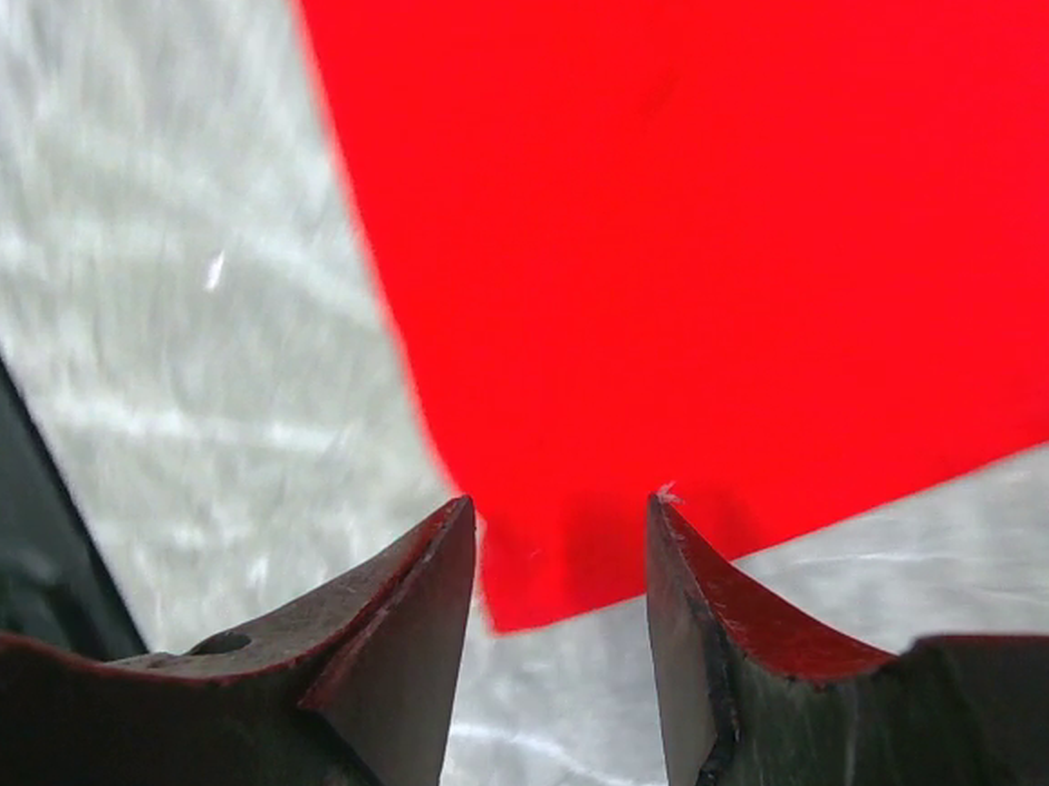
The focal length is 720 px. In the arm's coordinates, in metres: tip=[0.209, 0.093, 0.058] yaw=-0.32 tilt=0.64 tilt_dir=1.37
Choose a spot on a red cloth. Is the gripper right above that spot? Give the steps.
Red cloth: pixel (798, 261)
Spot straight below the gripper: (579, 455)
Error right in the image ≈ 0.056 m
Error up in the image ≈ 0.051 m
Image right, in the arm's axes = (cos(yaw), sin(yaw)) = (cos(-0.32), sin(-0.32)) = (0.949, -0.315)
Image up, in the arm's axes = (-sin(yaw), cos(yaw)) = (0.315, 0.949)
Move = error right × image right + error up × image up = 0.056 × (0.949, -0.315) + 0.051 × (0.315, 0.949) = (0.069, 0.031) m
Goal = tip + move = (0.209, 0.093) + (0.069, 0.031) = (0.278, 0.124) m
Distance to move = √(0.069² + 0.031²) = 0.076 m
Lined up (within 0.02 m)? 0.076 ≥ 0.02, so no
